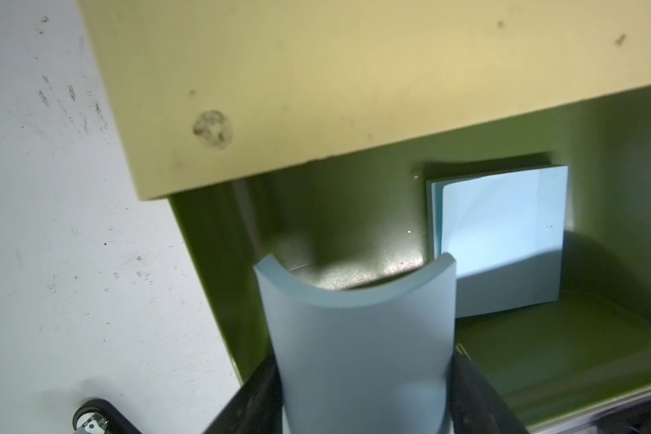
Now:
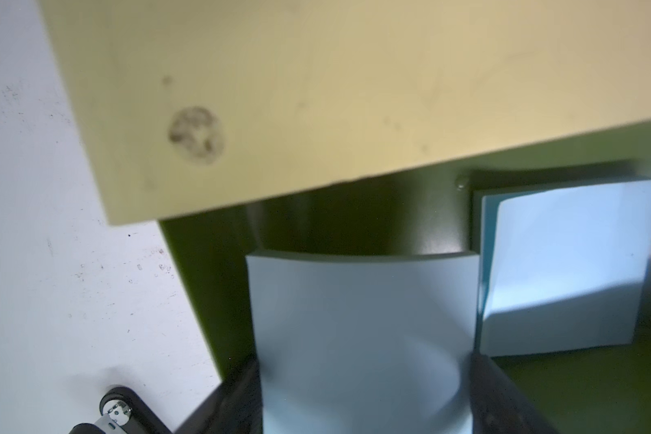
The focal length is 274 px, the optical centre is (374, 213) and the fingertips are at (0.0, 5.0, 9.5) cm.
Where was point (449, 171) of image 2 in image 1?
[405, 164]
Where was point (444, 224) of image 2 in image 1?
[404, 208]
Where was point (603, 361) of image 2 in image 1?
[536, 315]
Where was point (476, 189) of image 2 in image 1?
[428, 179]
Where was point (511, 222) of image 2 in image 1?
[455, 203]
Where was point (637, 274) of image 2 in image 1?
[557, 242]
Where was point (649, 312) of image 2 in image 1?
[569, 274]
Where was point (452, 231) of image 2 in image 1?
[411, 214]
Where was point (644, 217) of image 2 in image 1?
[557, 196]
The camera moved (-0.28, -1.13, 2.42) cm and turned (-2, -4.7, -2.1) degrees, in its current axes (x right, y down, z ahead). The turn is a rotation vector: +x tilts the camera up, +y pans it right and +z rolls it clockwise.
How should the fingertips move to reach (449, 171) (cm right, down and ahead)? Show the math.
Same point in image 1: (405, 164)
Lens distortion: small
Corrected for the turn = (405, 164) rotated by (2, 4.7, 2.1) degrees = (430, 155)
Parallax in x = 430 - 449 = -19 px
Pixels from centre = 430 - 374 = 56 px
Depth = (focal length × move right - pixels from centre × move ahead) / parallax = (274 × (-0.28) - 56 × 2.42) / (-19) = (-76.72 - 135.52) / (-19) = -212.24 / (-19) = 11.2 cm
Right of the camera = (x - centre x) × depth / focal length = (449 - 374) × 11.2 / 274 = 3.1 cm
Down from the camera = (y - centre y) × depth / focal length = (171 - 213) × 11.2 / 274 = -1.7 cm
Offset = (right, down, depth) - fingertips = (3.1, -1.7, 11.2) - (0.0, 5.0, 9.5) = (3.1, -6.7, 1.7) cm
Would closing now pinch that exact spot? no
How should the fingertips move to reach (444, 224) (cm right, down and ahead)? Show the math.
Same point in image 1: (404, 208)
Lens distortion: small
Corrected for the turn = (404, 208) rotated by (2, 4.7, 2.1) degrees = (427, 200)
Parallax in y = 200 - 224 = -24 px
Pixels from centre = 200 - 213 = -13 px
Depth = (focal length × move down - pixels from centre × move ahead) / parallax = (274 × (-1.13) - (-13) × 2.42) / (-24) = (-309.62 - (-31.46)) / (-24) = -278.16 / (-24) = 11.6 cm
Right of the camera = (x - centre x) × depth / focal length = (444 - 374) × 11.6 / 274 = 3.0 cm
Down from the camera = (y - centre y) × depth / focal length = (224 - 213) × 11.6 / 274 = 0.5 cm
Offset = (right, down, depth) - fingertips = (3.0, 0.5, 11.6) - (0.0, 5.0, 9.5) = (3.0, -4.5, 2.1) cm
Would closing now pinch that exact spot? no
